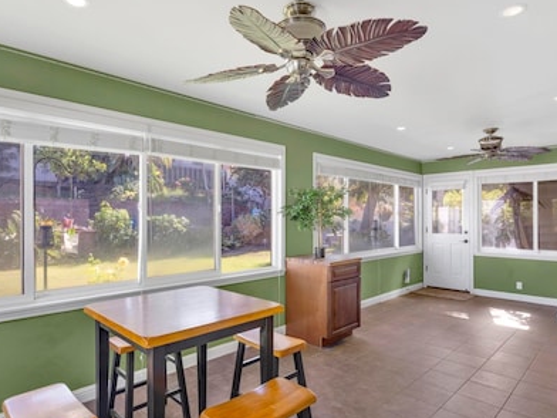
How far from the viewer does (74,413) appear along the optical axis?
1457mm

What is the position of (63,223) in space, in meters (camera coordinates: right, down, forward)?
(-1.61, 0.12, 2.71)

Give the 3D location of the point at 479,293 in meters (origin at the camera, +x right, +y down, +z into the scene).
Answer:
(3.45, 1.46, 6.20)

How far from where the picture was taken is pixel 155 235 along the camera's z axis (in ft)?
10.4

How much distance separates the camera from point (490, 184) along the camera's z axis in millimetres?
6201

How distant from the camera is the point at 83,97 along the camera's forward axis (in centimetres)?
273

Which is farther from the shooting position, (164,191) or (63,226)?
(164,191)

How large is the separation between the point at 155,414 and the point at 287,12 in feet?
6.52

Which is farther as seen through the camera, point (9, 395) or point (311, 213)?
point (311, 213)

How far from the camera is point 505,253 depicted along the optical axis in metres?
5.98

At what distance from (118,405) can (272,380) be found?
5.18ft

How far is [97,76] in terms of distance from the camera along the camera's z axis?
2804mm

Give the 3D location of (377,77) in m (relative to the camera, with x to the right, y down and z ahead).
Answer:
(0.51, -0.68, 1.89)

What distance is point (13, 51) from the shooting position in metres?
2.42

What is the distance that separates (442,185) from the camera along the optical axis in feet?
22.1

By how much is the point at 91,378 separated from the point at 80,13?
2.45 meters

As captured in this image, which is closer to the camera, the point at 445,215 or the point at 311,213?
the point at 311,213

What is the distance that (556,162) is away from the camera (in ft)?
18.1

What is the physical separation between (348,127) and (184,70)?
2.29 meters

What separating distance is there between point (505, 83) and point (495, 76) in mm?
212

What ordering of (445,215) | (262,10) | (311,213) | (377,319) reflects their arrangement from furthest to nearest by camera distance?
(445,215)
(377,319)
(311,213)
(262,10)

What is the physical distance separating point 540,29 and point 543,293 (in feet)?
16.1

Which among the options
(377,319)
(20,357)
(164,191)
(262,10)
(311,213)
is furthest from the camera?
(377,319)
